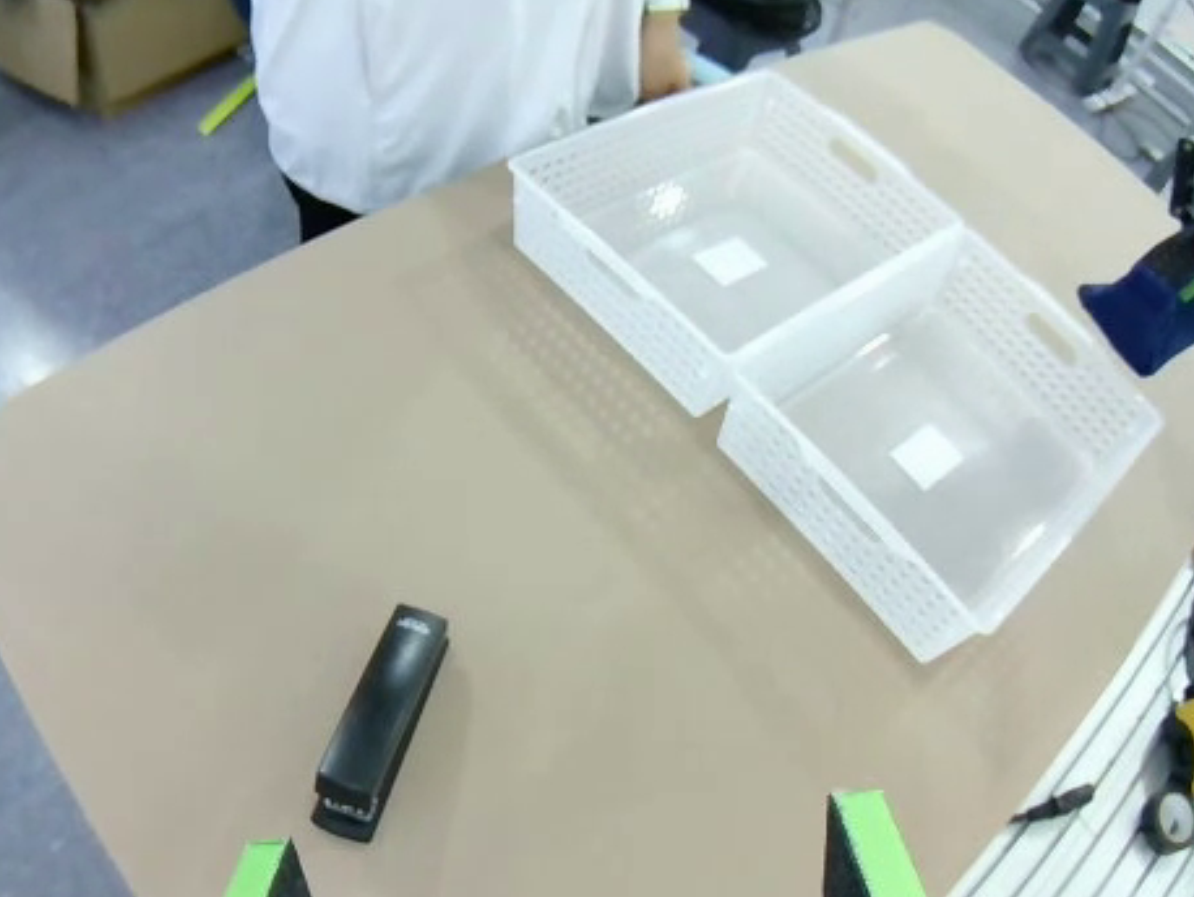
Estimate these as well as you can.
<question>Do you have the stapler in sight? Format: JSON</question>
<answer>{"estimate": true}</answer>
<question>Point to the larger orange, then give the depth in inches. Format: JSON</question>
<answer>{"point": null, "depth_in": null}</answer>
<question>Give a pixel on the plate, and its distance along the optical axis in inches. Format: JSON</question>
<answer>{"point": null, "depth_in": null}</answer>
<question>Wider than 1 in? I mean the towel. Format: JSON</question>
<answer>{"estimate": null}</answer>
